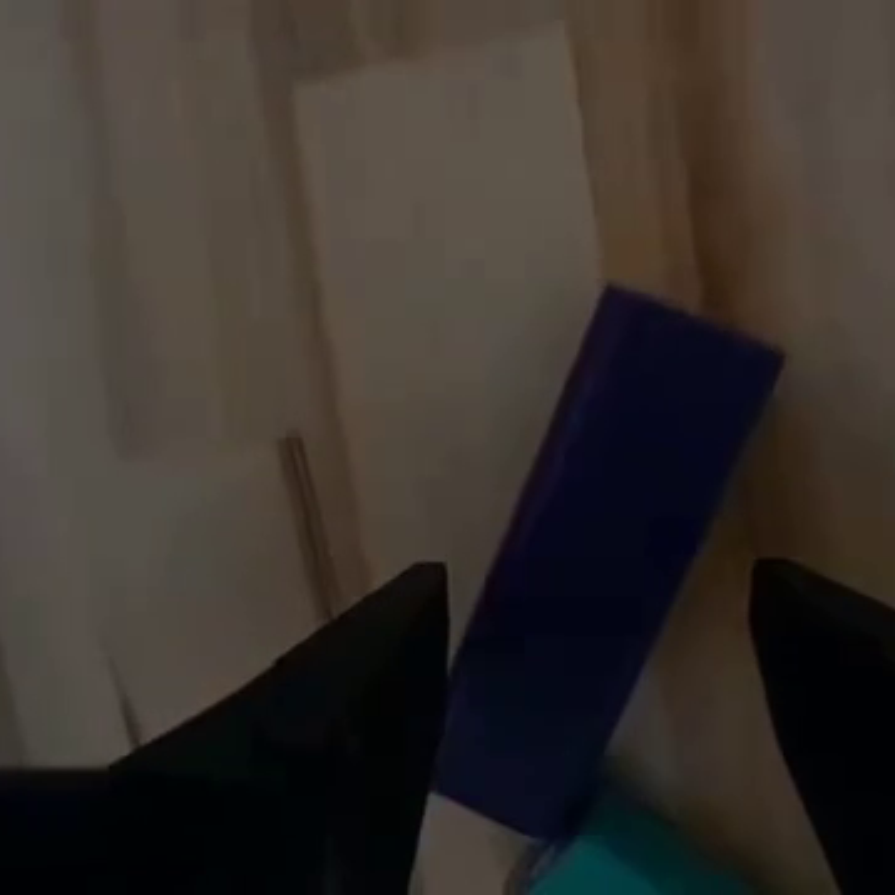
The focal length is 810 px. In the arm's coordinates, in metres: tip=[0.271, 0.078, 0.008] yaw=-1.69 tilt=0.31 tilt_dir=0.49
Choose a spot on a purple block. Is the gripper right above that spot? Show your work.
Purple block: at (605, 578)
Spot straight below the gripper: (605, 591)
Error right in the image: about 0.000 m
Error up in the image: about 0.002 m
Image right, in the arm's axes = (cos(yaw), sin(yaw)) = (cos(-1.69), sin(-1.69)) = (-0.119, -0.993)
Image up, in the arm's axes = (-sin(yaw), cos(yaw)) = (0.993, -0.119)
Move = error right * image right + error up * image up = 0.000 * (-0.119, -0.993) + 0.002 * (0.993, -0.119) = (0.002, 0.000) m
Target = tip + move = (0.271, 0.078) + (0.002, 0.000) = (0.273, 0.078) m
Length of the move = sqrt(0.002^2 + 0.000^2) = 0.002 m
Lined up (within 0.02 m)? 0.002 < 0.02, so yes
